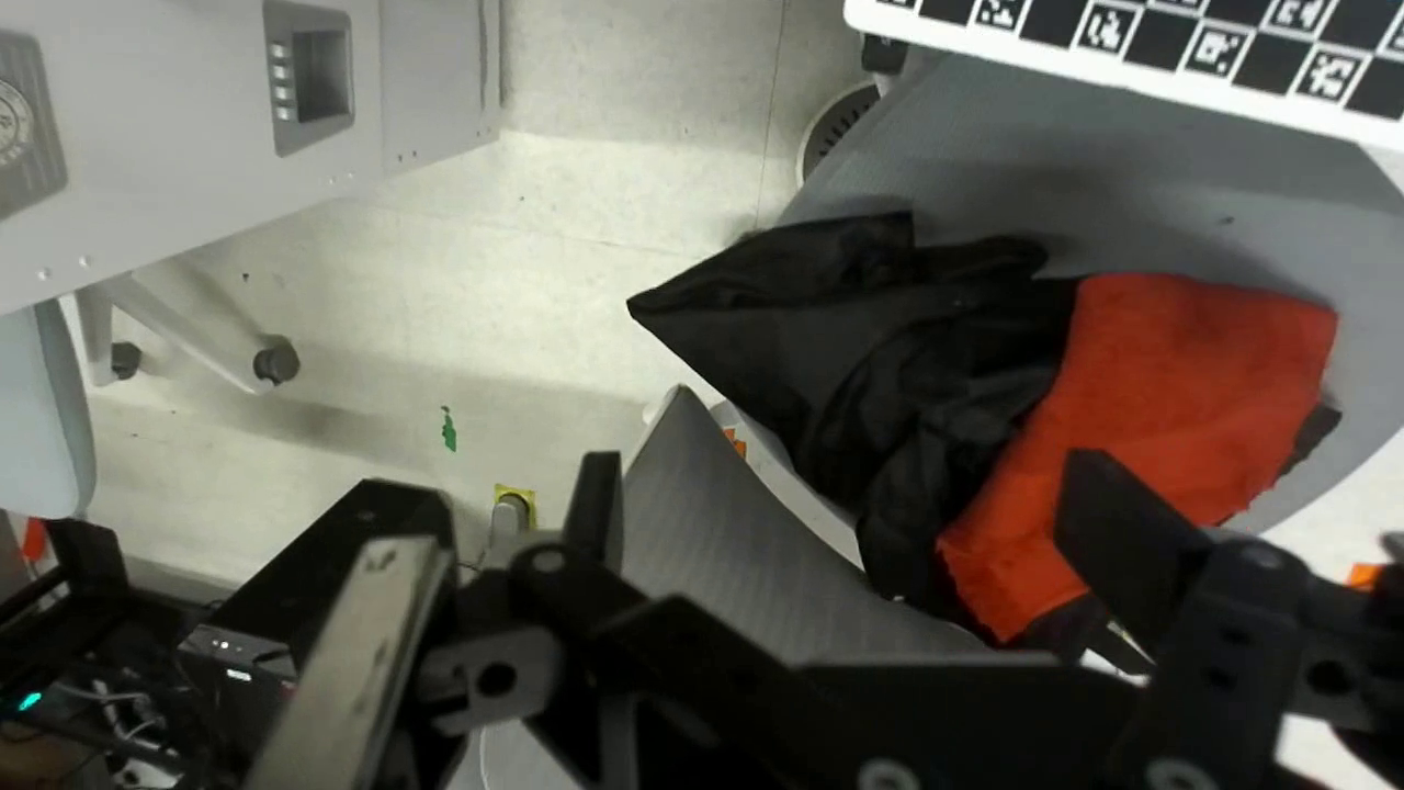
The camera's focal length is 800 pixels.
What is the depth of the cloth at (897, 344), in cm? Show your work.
Actual size ≈ 24.4 cm
Edge pixels: (785, 445), (1016, 239)
Apparent size = sqrt((1016 - 785)^2 + (445 - 239)^2) = 310 px
Distance from the camera = focal length * actual size / apparent size = 800 * 24.4 / 310 = 63.0 cm
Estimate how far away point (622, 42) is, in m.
1.128
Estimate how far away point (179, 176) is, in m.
0.653
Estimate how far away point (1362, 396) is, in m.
0.608
